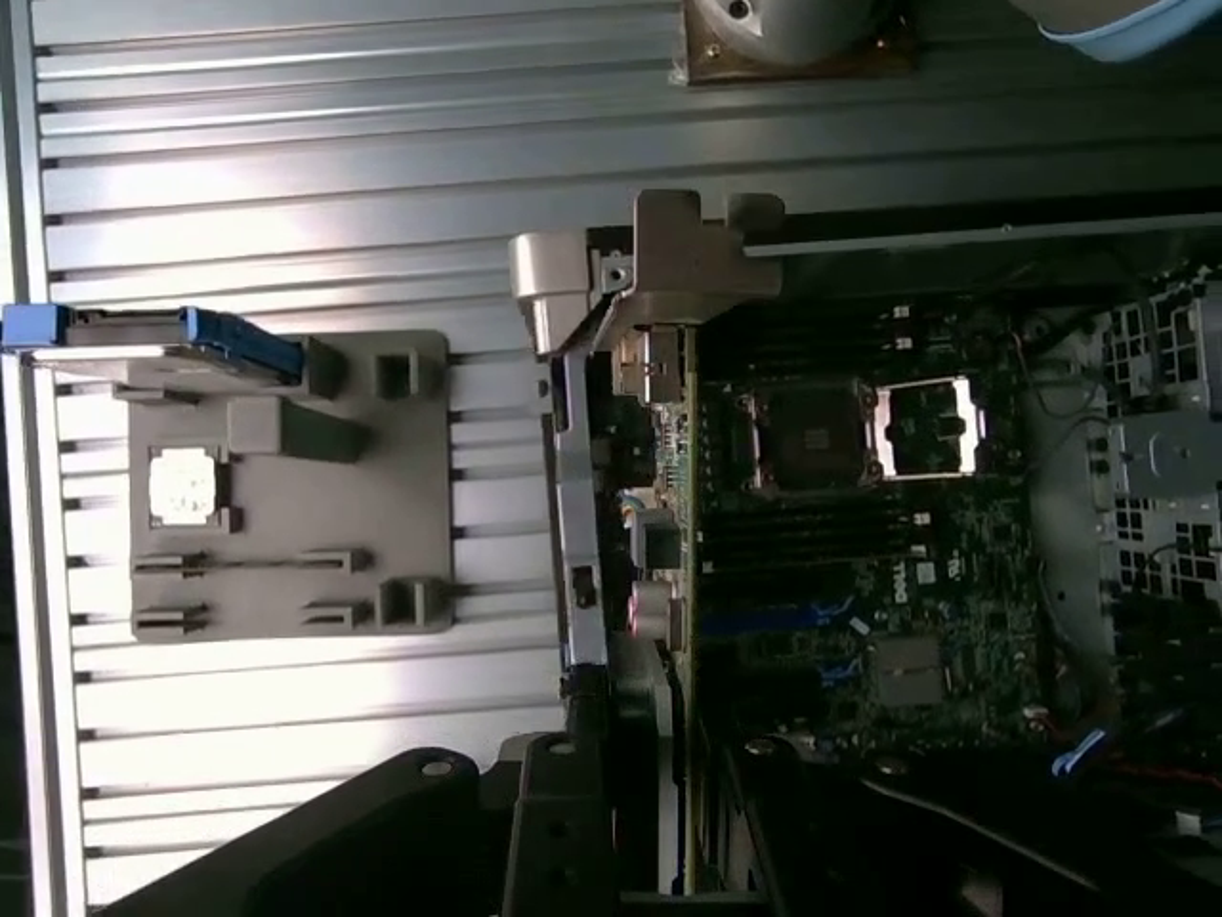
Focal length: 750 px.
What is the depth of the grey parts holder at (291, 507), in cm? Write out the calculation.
Physical size ≈ 21.5 cm
Edges: (132, 493), (449, 480)
Size in the image = √((449 − 132)² + (493 − 480)²) = 317 px
Depth = focal length × physical size / size in the image = 750 × 21.5 / 317 = 50.9 cm
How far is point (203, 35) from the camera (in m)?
0.53
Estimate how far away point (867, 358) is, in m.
0.50
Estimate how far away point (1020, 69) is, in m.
0.53
